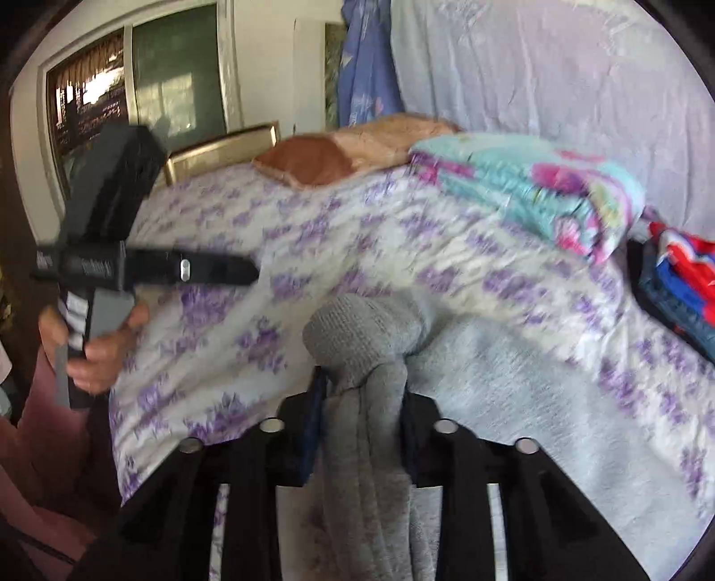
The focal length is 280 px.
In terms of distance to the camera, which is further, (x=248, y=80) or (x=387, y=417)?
(x=248, y=80)

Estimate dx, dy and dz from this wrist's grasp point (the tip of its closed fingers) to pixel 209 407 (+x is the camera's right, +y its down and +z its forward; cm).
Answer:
(-11.6, 4.3, 5.0)

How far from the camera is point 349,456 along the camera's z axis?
0.297 ft

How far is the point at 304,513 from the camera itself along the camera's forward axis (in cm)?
12.4

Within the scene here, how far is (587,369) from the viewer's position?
18.0 centimetres

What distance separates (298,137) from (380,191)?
1.121ft

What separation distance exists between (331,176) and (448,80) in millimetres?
617

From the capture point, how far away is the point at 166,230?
0.453m

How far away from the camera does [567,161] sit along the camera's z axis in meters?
0.335

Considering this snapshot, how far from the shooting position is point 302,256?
1.098ft

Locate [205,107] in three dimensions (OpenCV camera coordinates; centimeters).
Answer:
(-92.1, -118.7, 114.5)

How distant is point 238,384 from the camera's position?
0.646ft

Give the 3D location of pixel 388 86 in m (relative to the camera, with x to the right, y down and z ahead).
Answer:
(0.128, -0.958, 0.919)

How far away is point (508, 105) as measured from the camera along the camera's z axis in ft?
1.860

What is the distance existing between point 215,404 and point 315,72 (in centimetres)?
174.9

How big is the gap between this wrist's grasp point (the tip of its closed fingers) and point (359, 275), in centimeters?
17.9

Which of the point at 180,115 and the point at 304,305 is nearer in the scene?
the point at 304,305

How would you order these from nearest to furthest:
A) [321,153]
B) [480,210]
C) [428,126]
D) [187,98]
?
[480,210] → [321,153] → [428,126] → [187,98]

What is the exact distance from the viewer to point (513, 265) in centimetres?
29.3

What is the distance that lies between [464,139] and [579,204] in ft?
0.981

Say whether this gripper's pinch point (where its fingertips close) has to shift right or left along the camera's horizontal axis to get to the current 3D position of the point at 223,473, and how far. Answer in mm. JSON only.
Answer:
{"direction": "left", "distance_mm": 41}

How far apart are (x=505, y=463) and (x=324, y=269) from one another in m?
0.274

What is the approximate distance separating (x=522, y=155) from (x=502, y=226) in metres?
0.153

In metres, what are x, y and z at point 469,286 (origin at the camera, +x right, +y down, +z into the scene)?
(0.116, -0.019, 0.273)

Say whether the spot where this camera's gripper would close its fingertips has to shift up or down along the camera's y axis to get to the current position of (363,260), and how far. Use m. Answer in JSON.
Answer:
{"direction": "up", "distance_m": 0.088}

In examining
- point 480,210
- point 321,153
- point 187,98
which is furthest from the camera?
point 187,98

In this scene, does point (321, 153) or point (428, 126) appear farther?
point (428, 126)
